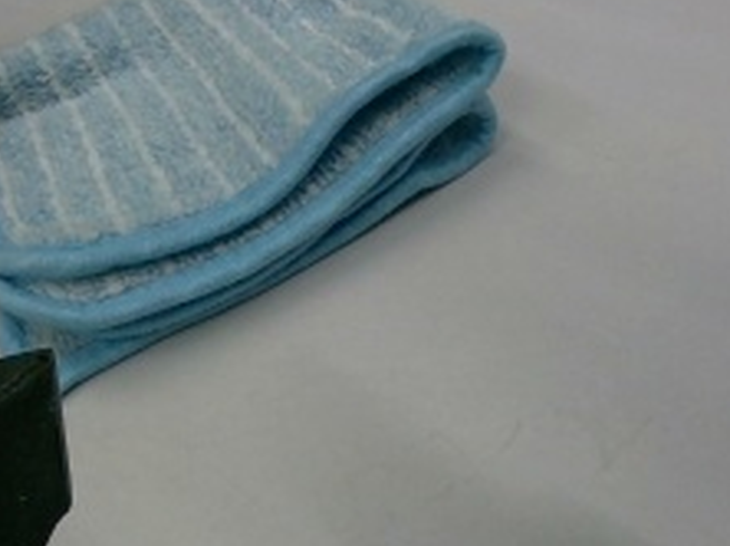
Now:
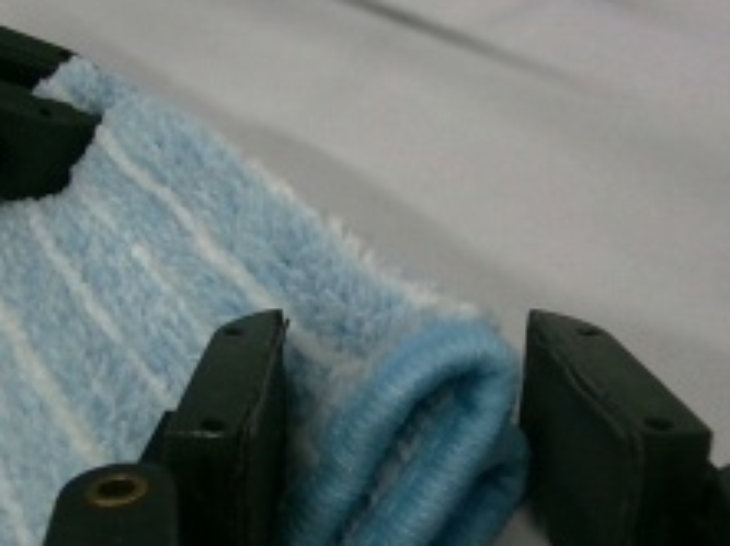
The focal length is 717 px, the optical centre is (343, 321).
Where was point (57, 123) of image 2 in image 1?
moved
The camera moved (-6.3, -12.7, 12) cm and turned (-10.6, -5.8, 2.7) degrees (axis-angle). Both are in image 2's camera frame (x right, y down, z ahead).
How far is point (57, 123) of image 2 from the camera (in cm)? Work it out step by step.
Match in image 1: it moved, so can't triangulate
Depth ≈ 14.1 cm
